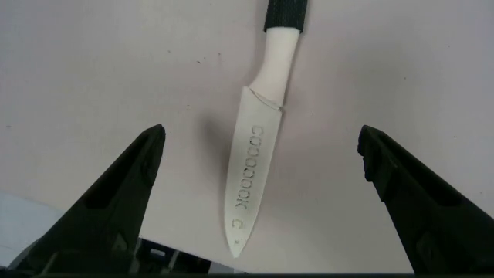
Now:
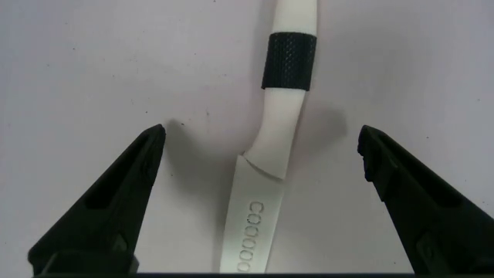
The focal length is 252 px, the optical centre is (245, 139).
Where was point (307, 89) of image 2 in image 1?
[301, 30]
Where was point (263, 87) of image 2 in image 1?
[265, 30]
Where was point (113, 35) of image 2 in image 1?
out of view
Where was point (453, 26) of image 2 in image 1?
out of view
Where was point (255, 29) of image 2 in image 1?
out of view
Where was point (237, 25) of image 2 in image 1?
out of view
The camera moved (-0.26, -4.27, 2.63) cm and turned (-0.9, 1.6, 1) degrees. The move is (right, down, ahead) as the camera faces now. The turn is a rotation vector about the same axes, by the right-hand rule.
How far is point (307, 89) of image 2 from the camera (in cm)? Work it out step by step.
In image 1: (301, 30)
Lens distortion: small
With the camera's turn undone = (301, 30) rotated by (0.9, -1.6, -1) degrees = (292, 25)
Parallax in y = 25 − 89 = -64 px
Pixels from centre = 25 − 139 = -114 px
Depth = (focal length × move down − pixels from centre × move ahead) ÷ parallax = (252 × (-4.27) − (-114) × 2.63) ÷ (-64) = (-1076.04 − (-299.82)) ÷ (-64) = -776.22 ÷ (-64) = 12.1 cm
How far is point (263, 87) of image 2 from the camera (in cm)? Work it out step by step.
In image 1: (265, 30)
Lens distortion: small
With the camera's turn undone = (265, 30) rotated by (0.9, -1.6, -1) degrees = (256, 25)
Parallax in y = 25 − 87 = -62 px
Pixels from centre = 25 − 139 = -114 px
Depth = (focal length × move down − pixels from centre × move ahead) ÷ parallax = (252 × (-4.27) − (-114) × 2.63) ÷ (-62) = (-1076.04 − (-299.82)) ÷ (-62) = -776.22 ÷ (-62) = 12.5 cm
